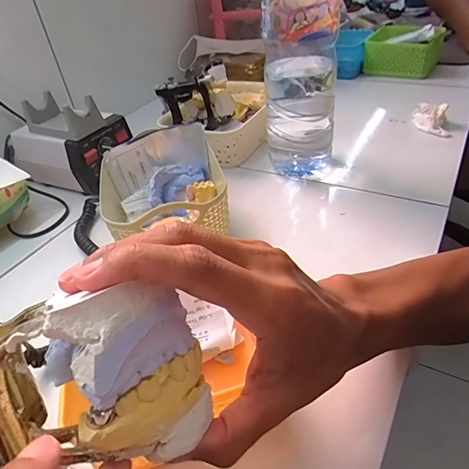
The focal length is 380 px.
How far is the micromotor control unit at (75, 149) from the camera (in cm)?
52.6
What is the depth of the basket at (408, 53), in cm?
77.5
